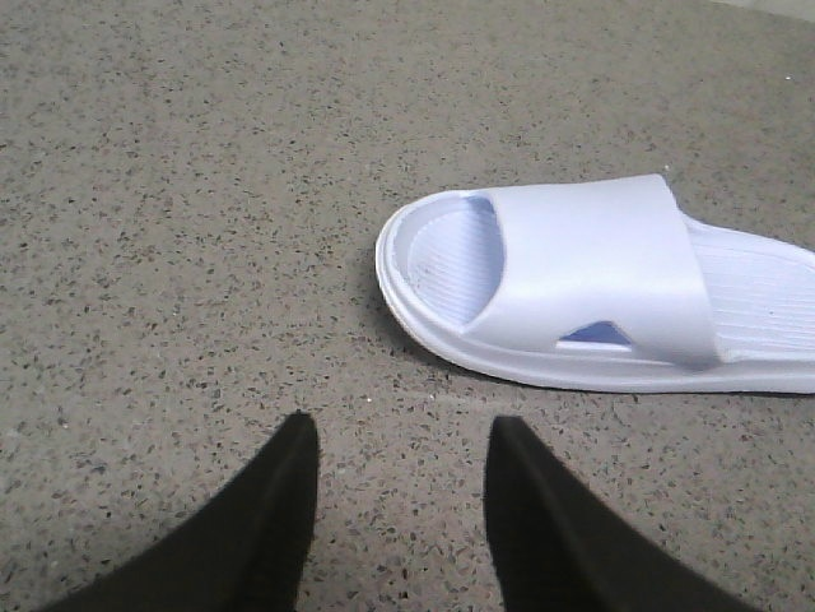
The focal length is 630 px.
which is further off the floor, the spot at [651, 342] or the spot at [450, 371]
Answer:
spot at [651, 342]
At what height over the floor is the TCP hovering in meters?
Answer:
0.11
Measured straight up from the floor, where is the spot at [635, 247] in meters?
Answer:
0.05
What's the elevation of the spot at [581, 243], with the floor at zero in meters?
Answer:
0.05
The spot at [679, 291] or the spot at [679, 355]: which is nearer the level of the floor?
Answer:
spot at [679, 355]
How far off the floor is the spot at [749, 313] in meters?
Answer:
0.03
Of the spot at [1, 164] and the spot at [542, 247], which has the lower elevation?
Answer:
spot at [1, 164]
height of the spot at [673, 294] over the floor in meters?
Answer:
0.05
